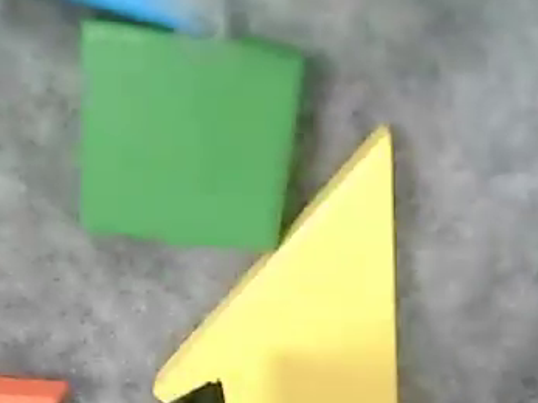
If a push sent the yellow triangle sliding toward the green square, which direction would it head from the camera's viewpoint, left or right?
left
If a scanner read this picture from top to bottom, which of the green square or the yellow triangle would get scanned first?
the green square
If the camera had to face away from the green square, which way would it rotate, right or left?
right
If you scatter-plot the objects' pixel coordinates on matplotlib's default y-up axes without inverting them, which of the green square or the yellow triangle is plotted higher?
the yellow triangle
